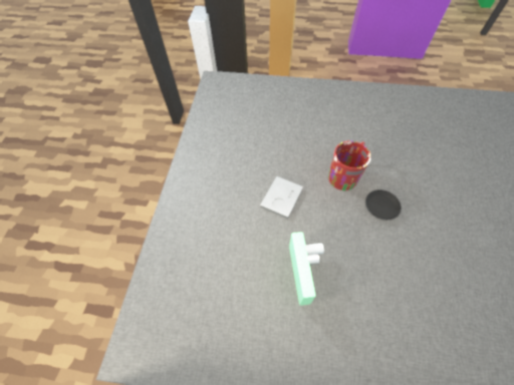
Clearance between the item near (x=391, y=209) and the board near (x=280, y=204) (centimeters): 17.3
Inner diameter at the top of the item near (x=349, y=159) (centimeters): 8.8
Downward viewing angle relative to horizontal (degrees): 59
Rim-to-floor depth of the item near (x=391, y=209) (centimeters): 1.2
